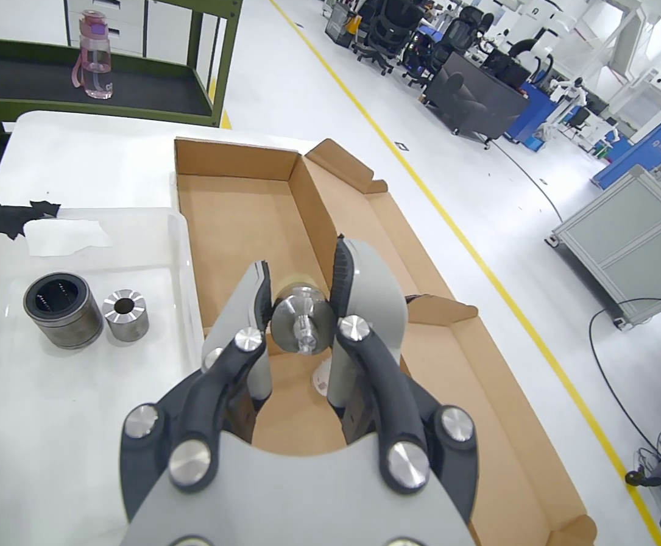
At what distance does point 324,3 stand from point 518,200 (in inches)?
172.03

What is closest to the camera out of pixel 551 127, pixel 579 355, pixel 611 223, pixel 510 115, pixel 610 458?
pixel 610 458

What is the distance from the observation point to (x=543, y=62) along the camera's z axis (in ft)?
9.826

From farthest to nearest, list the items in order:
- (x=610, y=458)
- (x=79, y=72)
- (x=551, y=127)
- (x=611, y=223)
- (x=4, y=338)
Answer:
(x=551, y=127)
(x=611, y=223)
(x=610, y=458)
(x=79, y=72)
(x=4, y=338)

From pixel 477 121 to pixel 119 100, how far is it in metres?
3.572

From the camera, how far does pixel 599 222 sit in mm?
2290

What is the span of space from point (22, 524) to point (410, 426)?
348 millimetres

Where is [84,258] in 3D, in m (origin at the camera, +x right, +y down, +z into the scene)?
(-0.285, -0.016, 0.312)

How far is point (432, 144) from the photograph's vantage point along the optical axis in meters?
2.776

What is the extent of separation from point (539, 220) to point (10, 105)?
3602 mm

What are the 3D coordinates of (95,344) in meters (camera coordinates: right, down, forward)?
(-0.255, 0.078, 0.296)

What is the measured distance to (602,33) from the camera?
4.428 metres

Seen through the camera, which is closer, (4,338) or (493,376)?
(4,338)

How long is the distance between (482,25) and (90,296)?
4.311 m

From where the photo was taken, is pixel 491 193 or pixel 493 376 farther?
pixel 491 193

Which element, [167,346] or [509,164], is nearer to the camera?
[167,346]

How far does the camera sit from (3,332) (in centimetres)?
26.3

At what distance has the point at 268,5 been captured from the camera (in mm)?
3483

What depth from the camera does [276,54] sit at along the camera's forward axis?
8.418 feet

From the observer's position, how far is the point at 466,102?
308.0 cm

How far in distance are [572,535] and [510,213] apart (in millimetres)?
2723

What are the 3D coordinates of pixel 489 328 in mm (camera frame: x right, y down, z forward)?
(807, 283, 1522)

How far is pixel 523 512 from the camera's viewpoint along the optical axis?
370mm
